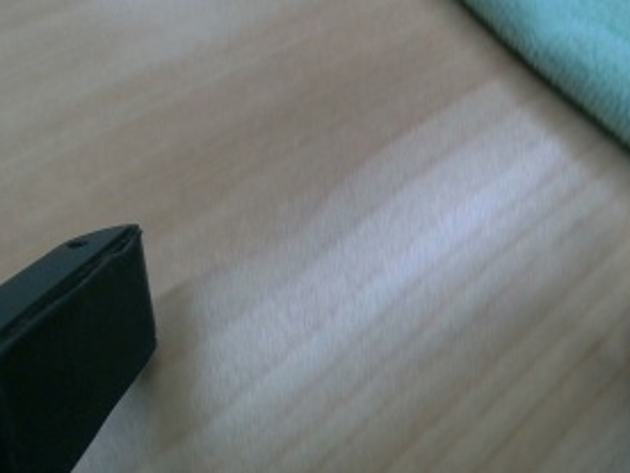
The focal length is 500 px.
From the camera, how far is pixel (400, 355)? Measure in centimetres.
9.9 centimetres.
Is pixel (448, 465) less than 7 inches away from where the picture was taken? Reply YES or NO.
YES.
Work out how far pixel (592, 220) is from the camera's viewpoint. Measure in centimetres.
10.9 centimetres.
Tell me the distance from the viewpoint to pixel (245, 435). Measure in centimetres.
9.5 centimetres.
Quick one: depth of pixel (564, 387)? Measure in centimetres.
9.4 centimetres.
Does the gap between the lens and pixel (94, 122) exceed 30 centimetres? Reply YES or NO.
NO.
